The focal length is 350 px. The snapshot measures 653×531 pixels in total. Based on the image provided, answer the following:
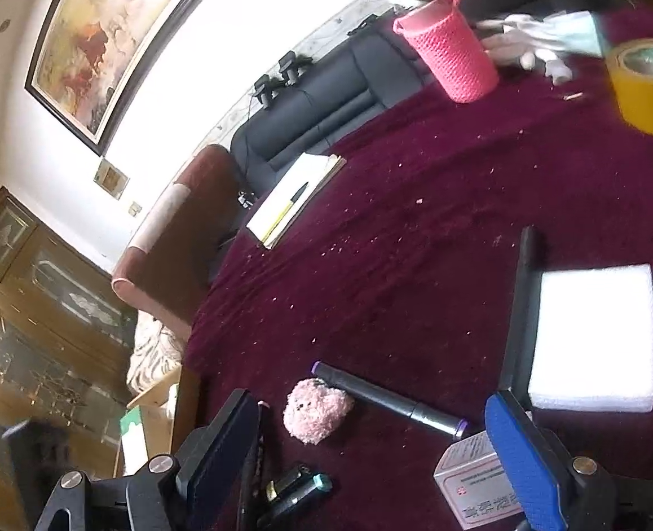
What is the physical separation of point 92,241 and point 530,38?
3568 millimetres

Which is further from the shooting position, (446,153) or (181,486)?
(446,153)

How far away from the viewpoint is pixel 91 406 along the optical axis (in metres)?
2.361

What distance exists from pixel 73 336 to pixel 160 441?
3.034m

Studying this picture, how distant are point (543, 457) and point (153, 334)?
2.693 meters

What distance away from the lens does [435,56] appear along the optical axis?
363 millimetres

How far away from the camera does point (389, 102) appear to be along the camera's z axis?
125.3 centimetres

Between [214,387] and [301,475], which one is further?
[214,387]

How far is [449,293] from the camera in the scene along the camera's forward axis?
0.795 ft

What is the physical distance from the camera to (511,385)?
0.156 meters

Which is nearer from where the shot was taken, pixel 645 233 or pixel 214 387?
pixel 645 233

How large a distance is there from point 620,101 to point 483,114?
176mm

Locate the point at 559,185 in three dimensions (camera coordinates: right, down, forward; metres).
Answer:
(0.178, -0.068, 0.221)

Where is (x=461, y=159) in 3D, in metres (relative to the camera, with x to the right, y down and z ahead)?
(0.137, -0.114, 0.331)

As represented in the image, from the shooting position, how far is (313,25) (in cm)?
132.9

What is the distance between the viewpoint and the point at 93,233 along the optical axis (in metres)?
2.712

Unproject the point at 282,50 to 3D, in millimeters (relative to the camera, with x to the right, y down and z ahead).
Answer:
(-244, -1045, 1444)

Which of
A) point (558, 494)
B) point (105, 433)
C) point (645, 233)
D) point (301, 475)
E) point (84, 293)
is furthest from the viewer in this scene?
point (84, 293)

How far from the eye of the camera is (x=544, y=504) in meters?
0.054

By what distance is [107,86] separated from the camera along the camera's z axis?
64.03 inches

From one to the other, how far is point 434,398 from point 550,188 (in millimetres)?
184

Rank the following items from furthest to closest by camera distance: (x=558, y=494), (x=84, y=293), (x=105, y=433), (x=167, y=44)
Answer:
(x=84, y=293)
(x=105, y=433)
(x=167, y=44)
(x=558, y=494)

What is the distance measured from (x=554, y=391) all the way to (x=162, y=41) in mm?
2090
